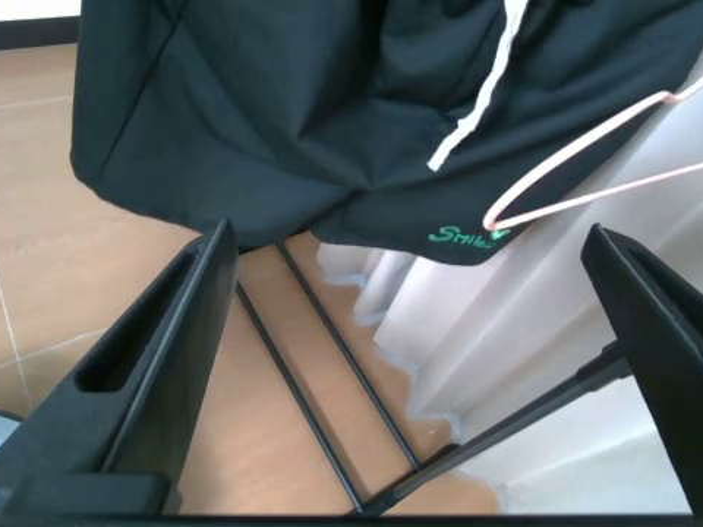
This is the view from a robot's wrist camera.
> How far is the surface at (x=501, y=138) from where the picture was taken?
454mm
> How far away from the viewer does the surface at (x=79, y=305) sit?
1167mm
> How long would a straight line from the surface at (x=507, y=467) to the surface at (x=79, y=305) be?
1074mm
> how far is the surface at (x=463, y=309) from the surface at (x=371, y=409) in real life
387mm
> How far is the surface at (x=500, y=504) from me, looking through this camera?
1119mm
> Where along the depth axis is the surface at (x=507, y=467), counting from the camera?
1028mm
